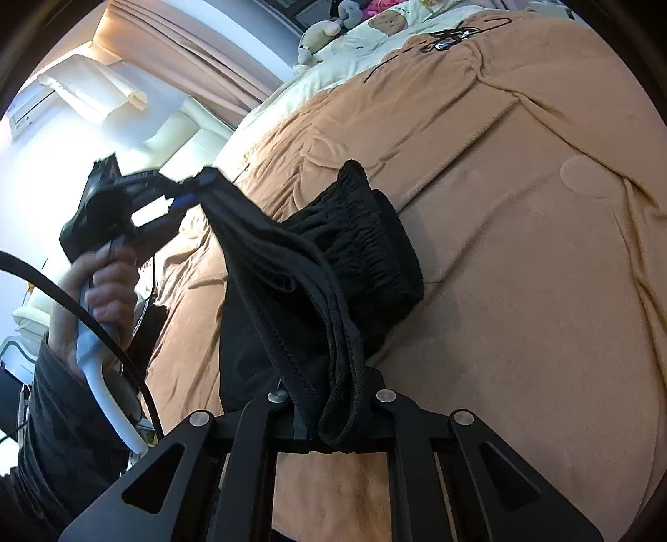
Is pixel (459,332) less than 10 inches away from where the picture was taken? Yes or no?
Yes
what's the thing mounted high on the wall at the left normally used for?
it looks like an air conditioner, which is normally used to cool a room.
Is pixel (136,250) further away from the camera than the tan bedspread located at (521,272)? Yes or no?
Yes
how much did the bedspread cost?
can't tell from a photo.
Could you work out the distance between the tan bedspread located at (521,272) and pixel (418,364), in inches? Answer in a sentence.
It comes to 3.8 inches.
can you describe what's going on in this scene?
a gripper in the foreground is holding part of a piece of black clothing over a bed with a tan cover. on the left, someone's hand is holding another gripper-like device that has hold of the same cloth. stuffed toys and a curtain are visible in the background.
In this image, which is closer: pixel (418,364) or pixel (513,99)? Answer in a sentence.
Pixel (418,364) is nearer the lens.
